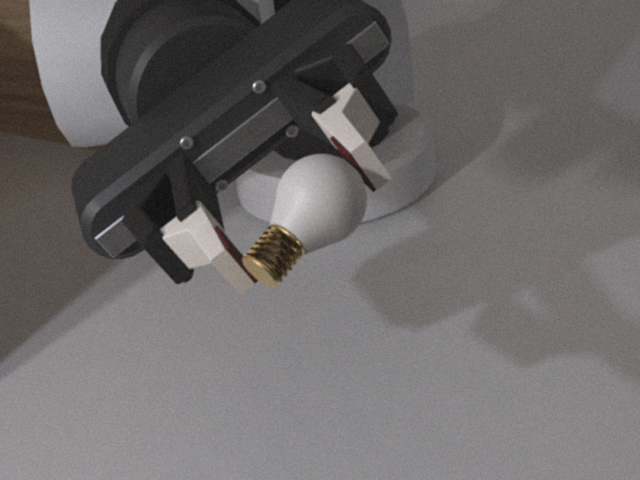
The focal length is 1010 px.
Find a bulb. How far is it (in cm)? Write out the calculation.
Location: (308, 215)
Edge pixels: (280, 282), (341, 159)
Span in the image = √((341 − 280)² + (282 − 159)²) = 137 px
True span ≈ 4.1 cm
Distance from the camera = focal length × true span / span in the image = 1010 × 4.1 / 137 = 30.2 cm
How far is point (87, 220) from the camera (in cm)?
37.6
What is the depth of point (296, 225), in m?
0.30
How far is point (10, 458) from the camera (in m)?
0.47
